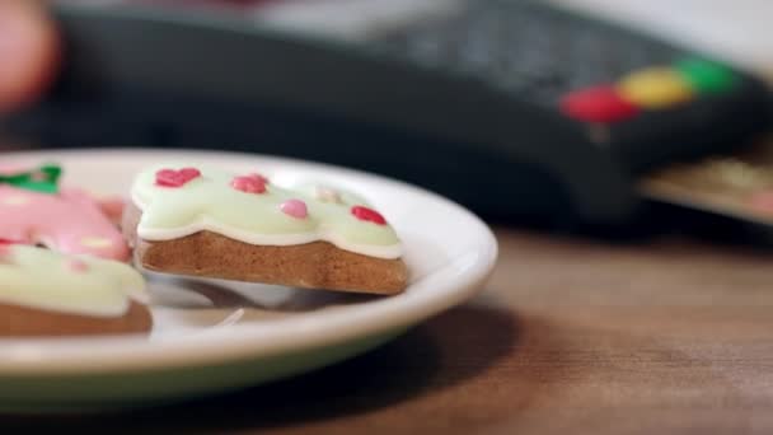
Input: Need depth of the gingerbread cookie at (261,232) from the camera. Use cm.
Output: 32.5 centimetres
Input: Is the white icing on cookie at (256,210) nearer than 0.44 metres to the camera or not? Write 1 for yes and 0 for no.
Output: 1
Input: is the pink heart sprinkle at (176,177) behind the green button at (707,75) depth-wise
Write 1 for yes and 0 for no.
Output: 0
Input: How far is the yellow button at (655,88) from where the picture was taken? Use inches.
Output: 17.7 inches
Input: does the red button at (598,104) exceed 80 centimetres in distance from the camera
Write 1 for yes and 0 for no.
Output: 0
